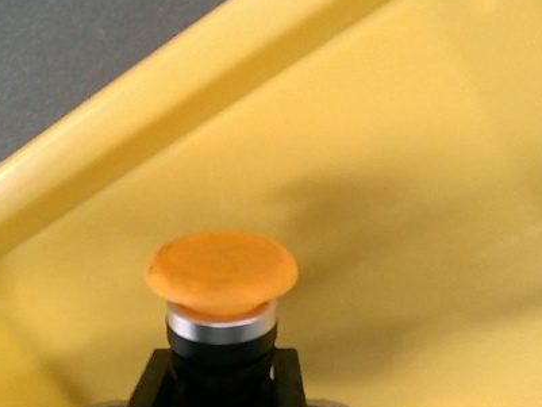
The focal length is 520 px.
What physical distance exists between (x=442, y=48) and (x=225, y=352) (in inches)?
4.30

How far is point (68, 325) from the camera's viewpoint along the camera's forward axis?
0.646 ft

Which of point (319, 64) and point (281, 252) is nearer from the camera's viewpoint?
point (281, 252)

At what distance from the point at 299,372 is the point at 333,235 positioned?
0.05 meters

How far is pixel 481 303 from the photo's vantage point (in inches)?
7.34

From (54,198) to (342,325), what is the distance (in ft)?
0.36

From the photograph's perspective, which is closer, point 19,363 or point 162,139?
point 162,139

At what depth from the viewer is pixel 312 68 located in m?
0.16

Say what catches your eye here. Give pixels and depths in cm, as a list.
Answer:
- yellow button [219,281]: 12.3 cm

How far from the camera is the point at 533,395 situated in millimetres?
198

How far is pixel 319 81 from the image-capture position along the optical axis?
0.16 metres

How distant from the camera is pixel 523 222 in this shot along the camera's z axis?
6.93 inches

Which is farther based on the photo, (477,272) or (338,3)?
(477,272)

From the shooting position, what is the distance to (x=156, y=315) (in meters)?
0.19

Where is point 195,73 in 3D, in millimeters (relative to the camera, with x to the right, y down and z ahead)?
(-21, -36, 143)

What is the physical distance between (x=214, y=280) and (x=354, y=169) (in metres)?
0.07

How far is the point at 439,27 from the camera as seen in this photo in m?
0.16

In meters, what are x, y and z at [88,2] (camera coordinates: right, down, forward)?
(-0.057, -0.063, 0.161)
